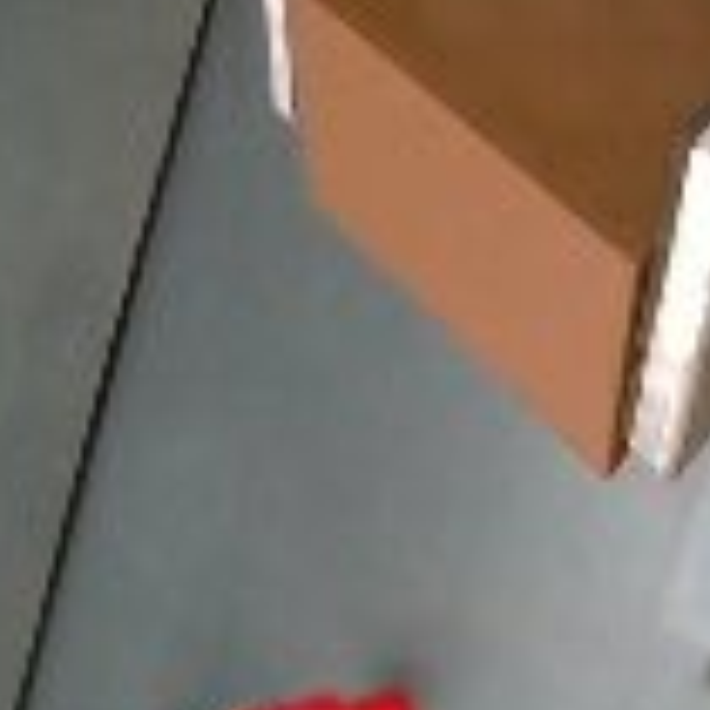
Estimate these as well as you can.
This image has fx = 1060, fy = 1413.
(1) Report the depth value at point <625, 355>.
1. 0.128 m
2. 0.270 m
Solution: 1.
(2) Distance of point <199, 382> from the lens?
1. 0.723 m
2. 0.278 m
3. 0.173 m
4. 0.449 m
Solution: 4.
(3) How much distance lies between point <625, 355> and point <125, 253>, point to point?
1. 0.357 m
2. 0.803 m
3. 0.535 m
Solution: 1.
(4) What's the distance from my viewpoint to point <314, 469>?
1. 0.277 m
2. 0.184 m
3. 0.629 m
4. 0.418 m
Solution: 4.
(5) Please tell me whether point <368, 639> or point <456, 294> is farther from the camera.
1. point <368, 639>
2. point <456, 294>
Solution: 1.
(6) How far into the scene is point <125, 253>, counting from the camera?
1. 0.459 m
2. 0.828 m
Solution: 1.
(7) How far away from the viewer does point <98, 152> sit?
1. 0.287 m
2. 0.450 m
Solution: 2.
